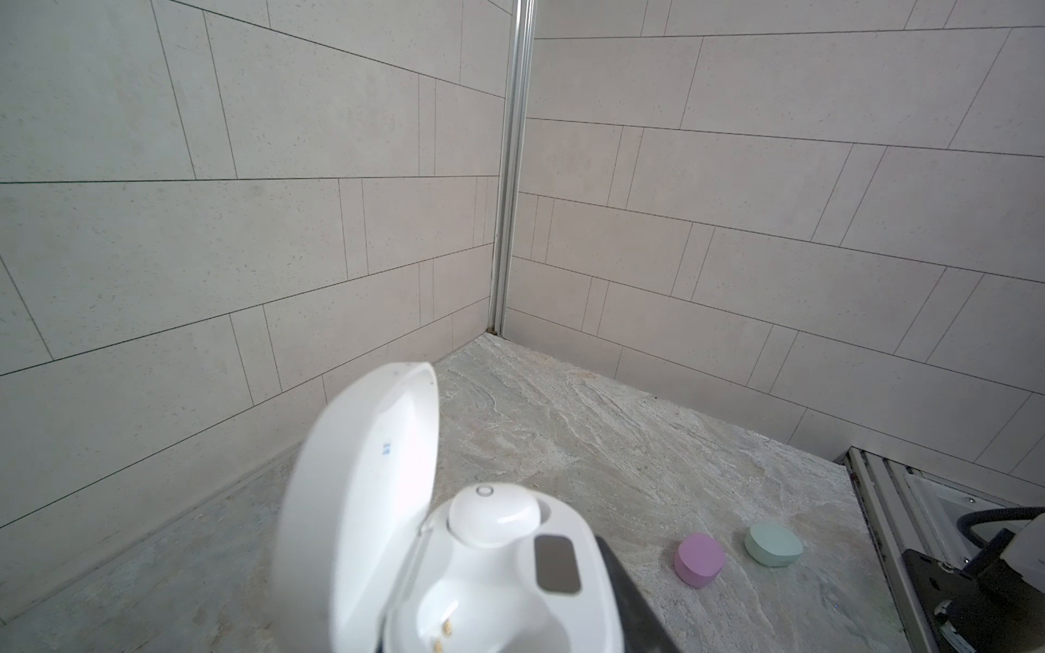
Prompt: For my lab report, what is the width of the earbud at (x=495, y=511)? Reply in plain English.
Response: That'd be about 2.1 cm.

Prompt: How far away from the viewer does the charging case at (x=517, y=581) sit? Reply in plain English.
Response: I'd estimate 6.8 cm.

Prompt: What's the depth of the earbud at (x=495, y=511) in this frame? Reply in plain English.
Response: Looks like 8.2 cm.

